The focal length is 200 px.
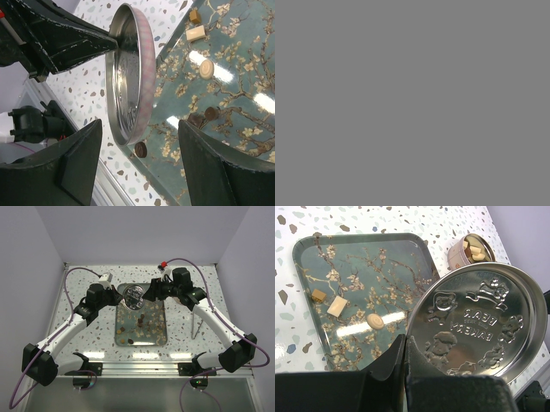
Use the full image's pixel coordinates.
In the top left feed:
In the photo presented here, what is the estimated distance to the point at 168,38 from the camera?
0.44m

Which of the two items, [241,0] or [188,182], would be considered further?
[241,0]

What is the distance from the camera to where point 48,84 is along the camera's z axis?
2.218 feet

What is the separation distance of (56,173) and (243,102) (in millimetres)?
341

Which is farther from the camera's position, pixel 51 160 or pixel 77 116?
pixel 77 116

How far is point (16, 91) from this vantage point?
29.52 inches

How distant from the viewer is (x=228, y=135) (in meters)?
0.34

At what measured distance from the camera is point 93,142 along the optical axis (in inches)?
4.85

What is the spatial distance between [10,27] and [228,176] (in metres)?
0.22

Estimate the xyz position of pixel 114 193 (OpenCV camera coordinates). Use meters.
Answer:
(-0.056, 0.218, 0.473)

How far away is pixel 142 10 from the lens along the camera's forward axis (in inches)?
19.10

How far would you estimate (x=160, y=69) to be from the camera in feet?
1.43

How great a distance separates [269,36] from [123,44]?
265 mm

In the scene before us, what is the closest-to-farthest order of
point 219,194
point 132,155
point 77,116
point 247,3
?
1. point 219,194
2. point 247,3
3. point 132,155
4. point 77,116

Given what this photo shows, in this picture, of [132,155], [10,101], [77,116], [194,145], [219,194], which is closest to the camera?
[219,194]

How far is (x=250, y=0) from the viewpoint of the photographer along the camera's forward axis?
1.140 feet

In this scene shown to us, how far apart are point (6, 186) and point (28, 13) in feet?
0.63

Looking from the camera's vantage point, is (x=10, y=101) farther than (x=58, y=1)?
Yes

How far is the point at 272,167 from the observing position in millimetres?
42

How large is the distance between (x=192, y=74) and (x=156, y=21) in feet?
0.54

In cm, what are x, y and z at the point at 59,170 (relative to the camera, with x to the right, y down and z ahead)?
(-2.9, 2.5, 7.4)

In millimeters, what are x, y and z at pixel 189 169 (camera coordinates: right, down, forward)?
(30, 39, 114)

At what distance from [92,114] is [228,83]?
1.161 ft
